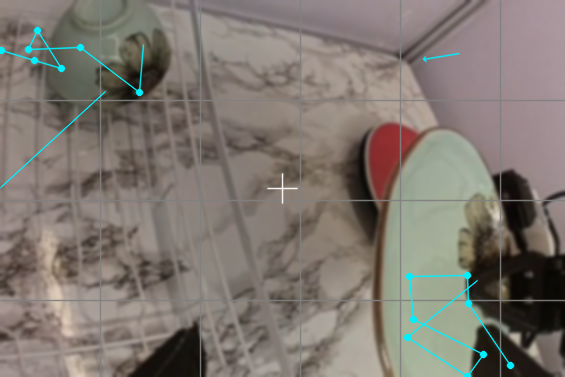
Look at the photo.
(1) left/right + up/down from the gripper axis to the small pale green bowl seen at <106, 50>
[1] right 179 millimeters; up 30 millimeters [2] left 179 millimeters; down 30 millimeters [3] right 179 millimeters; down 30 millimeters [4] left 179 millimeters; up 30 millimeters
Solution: 4
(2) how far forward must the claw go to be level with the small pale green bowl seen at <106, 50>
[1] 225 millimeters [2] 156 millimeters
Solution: 1
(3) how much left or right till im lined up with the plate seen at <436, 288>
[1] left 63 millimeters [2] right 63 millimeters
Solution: 2
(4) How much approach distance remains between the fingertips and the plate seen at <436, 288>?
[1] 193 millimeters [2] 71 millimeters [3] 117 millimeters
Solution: 3
